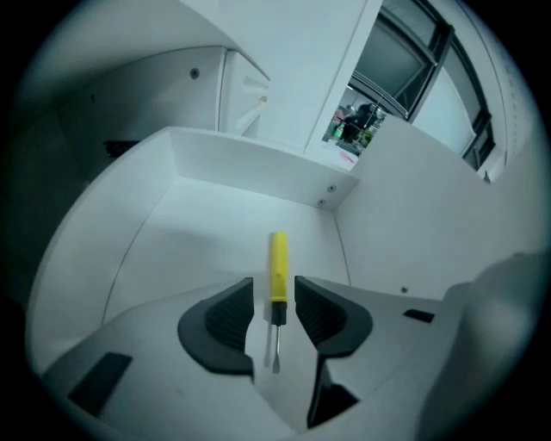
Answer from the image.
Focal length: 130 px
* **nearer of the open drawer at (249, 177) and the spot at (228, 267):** The spot at (228, 267)
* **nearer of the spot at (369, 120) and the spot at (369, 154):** The spot at (369, 154)
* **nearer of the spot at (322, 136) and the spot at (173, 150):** The spot at (173, 150)
